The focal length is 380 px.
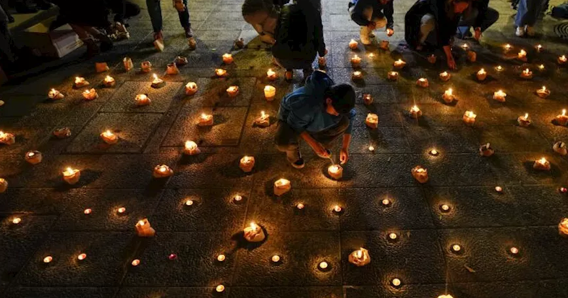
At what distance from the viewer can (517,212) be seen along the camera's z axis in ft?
10.4

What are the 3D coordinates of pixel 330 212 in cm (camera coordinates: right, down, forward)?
(43, 58, 338)

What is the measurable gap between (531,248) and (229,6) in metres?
8.33

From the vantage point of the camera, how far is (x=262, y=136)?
178 inches

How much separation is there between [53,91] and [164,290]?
386 cm

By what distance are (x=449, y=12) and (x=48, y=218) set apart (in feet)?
19.2

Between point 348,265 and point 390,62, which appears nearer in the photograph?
point 348,265

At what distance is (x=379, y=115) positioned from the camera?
4832 millimetres

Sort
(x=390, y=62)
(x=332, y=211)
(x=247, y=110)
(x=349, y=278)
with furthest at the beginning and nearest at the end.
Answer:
1. (x=390, y=62)
2. (x=247, y=110)
3. (x=332, y=211)
4. (x=349, y=278)

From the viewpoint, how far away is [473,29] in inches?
279

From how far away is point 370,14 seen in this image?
634cm

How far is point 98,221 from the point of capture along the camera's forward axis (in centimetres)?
350

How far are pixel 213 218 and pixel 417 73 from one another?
13.5 feet

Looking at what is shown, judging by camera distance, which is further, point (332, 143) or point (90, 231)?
point (332, 143)

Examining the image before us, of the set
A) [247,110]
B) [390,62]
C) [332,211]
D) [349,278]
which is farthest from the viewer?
[390,62]

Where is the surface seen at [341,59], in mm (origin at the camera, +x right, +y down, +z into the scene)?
(1009, -1510, 6434)

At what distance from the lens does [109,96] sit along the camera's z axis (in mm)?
5595

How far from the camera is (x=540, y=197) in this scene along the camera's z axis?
10.9 feet

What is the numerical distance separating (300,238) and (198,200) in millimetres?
1077

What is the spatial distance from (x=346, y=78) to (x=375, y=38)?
1.90m

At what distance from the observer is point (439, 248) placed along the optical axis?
2.92 m

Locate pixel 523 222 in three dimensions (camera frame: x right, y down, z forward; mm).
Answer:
(2122, 649, 3079)

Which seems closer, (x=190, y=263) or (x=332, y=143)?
(x=190, y=263)
